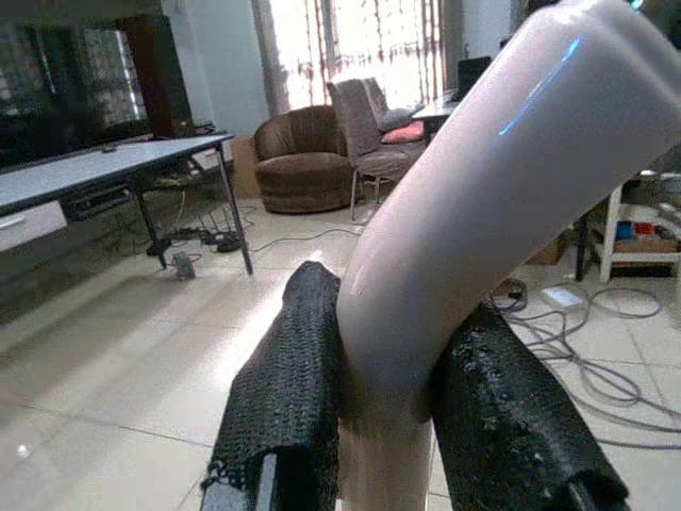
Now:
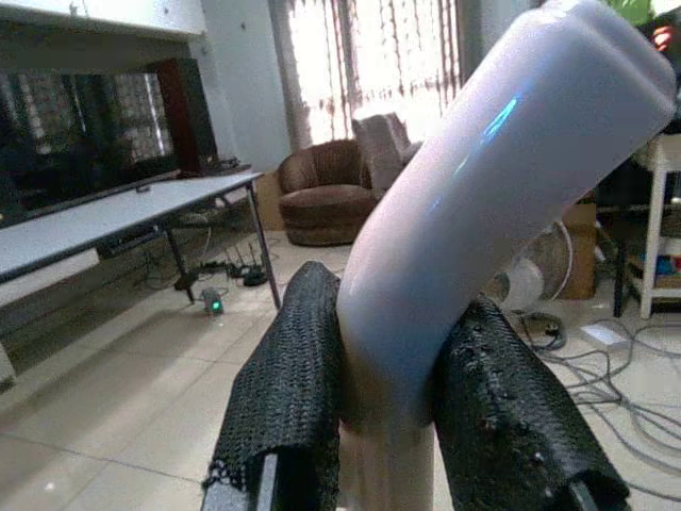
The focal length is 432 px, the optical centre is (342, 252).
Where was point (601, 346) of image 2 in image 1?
[559, 307]
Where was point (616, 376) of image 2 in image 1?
[571, 335]
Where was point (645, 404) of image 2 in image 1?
[594, 360]
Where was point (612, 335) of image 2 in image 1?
[571, 297]
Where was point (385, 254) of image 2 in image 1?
moved
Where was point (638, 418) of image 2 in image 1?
[586, 373]
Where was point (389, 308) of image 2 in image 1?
moved
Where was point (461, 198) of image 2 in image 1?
moved
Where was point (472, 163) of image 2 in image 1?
moved
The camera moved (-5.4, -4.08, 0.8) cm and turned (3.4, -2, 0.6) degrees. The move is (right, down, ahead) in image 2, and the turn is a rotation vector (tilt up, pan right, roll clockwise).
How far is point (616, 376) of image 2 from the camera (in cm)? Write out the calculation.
Same point in image 1: (571, 335)
Lens distortion: small
Without the rotation = (571, 335) rotated by (-3.4, 2, -0.6) degrees = (595, 361)
Disparity in x = 595 - 616 = -21 px
Pixels from centre = 595 - 342 = 253 px
Depth = (focal length × move right - pixels from centre × move ahead) / disparity = (432 × (-5.4) - 253 × 0.8) / (-21) = (-2332.8 - 202.4) / (-21) = -2535.2 / (-21) = 120.7 cm
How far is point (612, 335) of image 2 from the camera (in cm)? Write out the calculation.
Same point in image 1: (571, 297)
Lens distortion: small
Without the rotation = (571, 297) rotated by (-3.4, 2, -0.6) degrees = (593, 322)
Disparity in x = 593 - 612 = -19 px
Pixels from centre = 593 - 342 = 251 px
Depth = (focal length × move right - pixels from centre × move ahead) / disparity = (432 × (-5.4) - 251 × 0.8) / (-19) = (-2332.8 - 200.8) / (-19) = -2533.6 / (-19) = 133.3 cm
